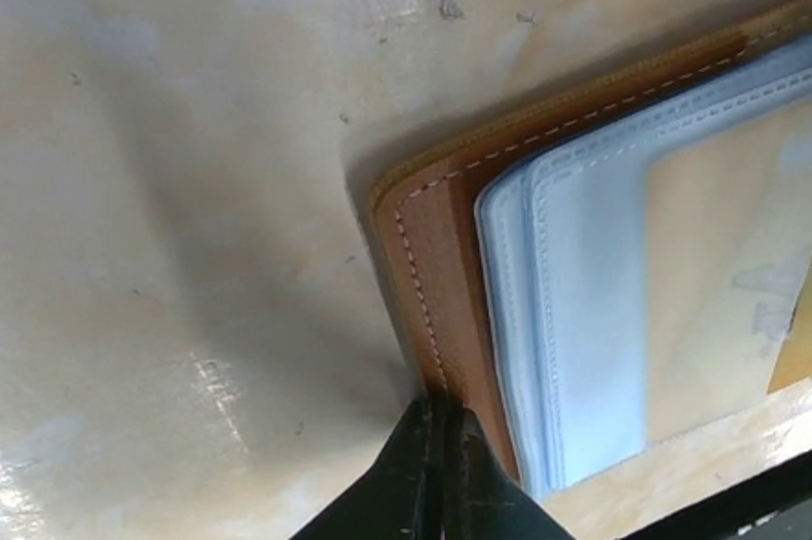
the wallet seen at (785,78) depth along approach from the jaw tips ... 0.018 metres
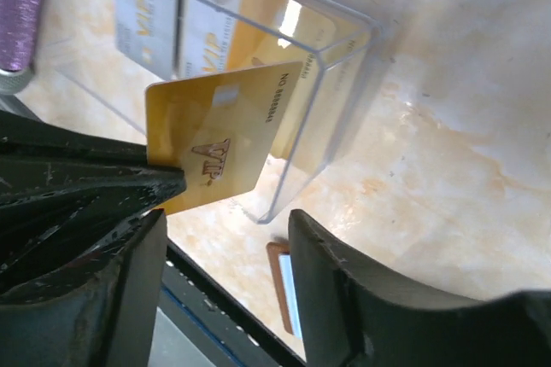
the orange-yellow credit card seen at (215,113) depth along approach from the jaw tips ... 0.016 metres
